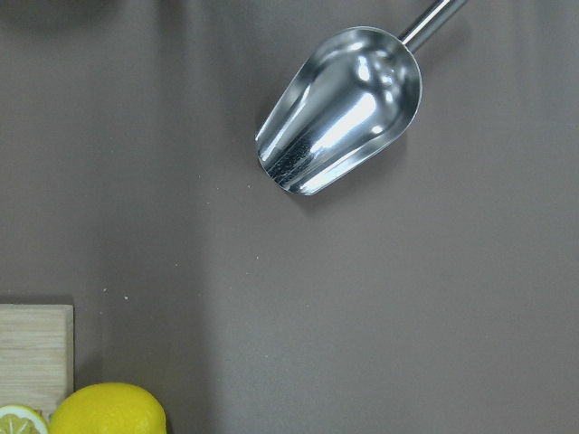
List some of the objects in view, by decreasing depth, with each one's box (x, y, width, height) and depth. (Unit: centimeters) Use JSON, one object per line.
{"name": "metal scoop", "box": [256, 0, 211, 195], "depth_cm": 34.9}
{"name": "wooden cutting board", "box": [0, 305, 73, 113], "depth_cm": 34.4}
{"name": "yellow lemon", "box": [50, 382, 116, 52], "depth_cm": 31.7}

